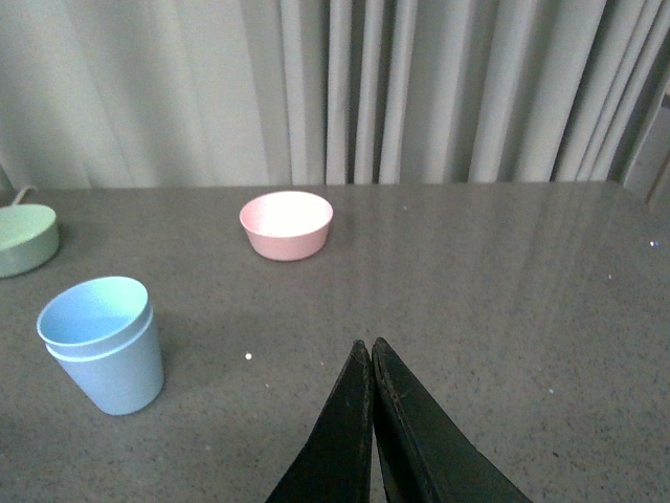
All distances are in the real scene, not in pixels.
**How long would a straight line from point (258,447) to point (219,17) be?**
About 0.550 m.

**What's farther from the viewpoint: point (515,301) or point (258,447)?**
The more distant is point (515,301).

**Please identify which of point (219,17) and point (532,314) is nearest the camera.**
It's point (532,314).

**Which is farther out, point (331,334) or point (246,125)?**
Point (246,125), it's more distant.

